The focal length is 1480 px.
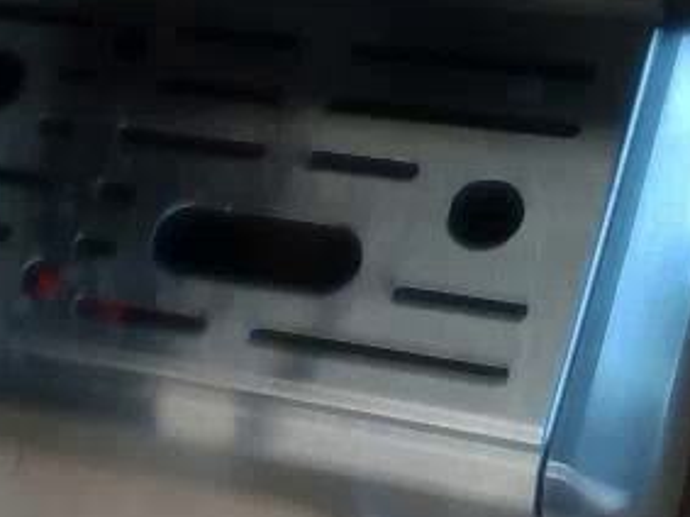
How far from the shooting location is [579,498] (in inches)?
12.61

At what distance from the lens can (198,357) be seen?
0.368 meters

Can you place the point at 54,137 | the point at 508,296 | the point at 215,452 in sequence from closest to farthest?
the point at 508,296
the point at 215,452
the point at 54,137

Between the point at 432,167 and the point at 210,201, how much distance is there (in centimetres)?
5.9

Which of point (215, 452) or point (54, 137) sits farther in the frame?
point (54, 137)

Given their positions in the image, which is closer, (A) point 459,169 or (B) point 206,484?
(A) point 459,169

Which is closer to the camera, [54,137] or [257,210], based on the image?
[257,210]

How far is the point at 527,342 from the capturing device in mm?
336

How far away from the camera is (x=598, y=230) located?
341 mm

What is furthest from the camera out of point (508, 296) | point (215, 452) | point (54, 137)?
point (54, 137)

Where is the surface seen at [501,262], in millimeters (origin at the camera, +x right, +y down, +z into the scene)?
(36, 1, 348)

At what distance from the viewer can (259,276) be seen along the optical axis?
381 millimetres

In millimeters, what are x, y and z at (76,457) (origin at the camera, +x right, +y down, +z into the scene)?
(-76, 57, 437)

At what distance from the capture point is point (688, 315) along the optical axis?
32.7cm

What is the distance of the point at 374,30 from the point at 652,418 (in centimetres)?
13.0

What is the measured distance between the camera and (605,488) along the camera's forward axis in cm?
31.9

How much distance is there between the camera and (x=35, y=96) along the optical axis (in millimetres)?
420

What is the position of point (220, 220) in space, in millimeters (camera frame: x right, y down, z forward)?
(-31, -9, 387)

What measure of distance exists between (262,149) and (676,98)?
0.347 ft

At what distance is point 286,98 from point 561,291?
95 millimetres

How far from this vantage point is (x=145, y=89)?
40.8 cm

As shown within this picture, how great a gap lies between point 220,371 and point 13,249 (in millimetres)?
72

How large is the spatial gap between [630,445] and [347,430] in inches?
2.65
